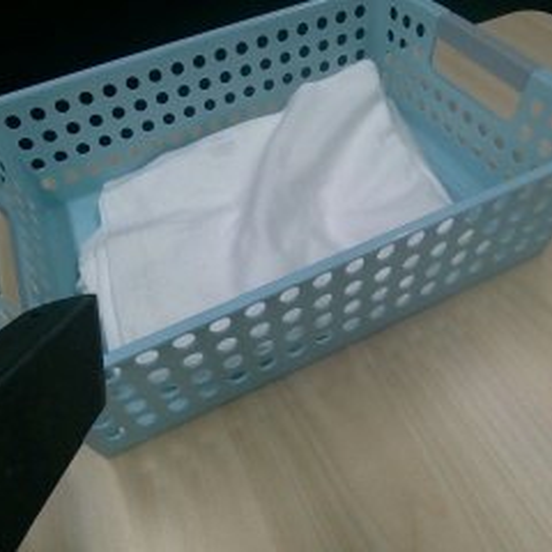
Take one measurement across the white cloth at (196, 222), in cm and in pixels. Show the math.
True size ≈ 23.1 cm
Edge pixels: (81, 273), (408, 130)
Size in the image = √((408 - 81)² + (273 - 130)²) = 357 px
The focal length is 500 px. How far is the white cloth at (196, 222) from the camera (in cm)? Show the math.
Distance from the camera = focal length · true size / size in the image = 500 · 23.1 / 357 = 32.4 cm
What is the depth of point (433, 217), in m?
0.204
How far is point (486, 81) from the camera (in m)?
0.408
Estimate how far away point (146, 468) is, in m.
0.235
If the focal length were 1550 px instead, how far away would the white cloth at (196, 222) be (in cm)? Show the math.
Distance from the camera = focal length · true size / size in the image = 1550 · 23.1 / 357 = 100.3 cm
